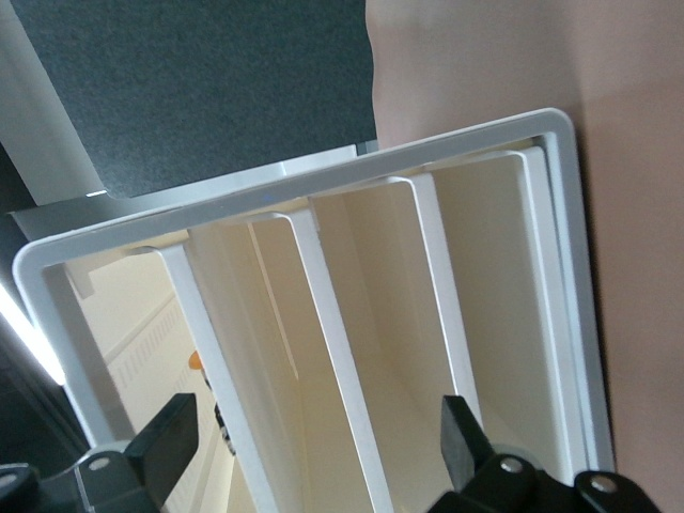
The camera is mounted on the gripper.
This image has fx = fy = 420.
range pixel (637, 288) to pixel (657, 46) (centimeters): 11
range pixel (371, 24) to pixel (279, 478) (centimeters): 53
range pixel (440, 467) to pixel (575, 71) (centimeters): 30
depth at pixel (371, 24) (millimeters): 533
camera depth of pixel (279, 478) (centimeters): 27
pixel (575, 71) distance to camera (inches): 9
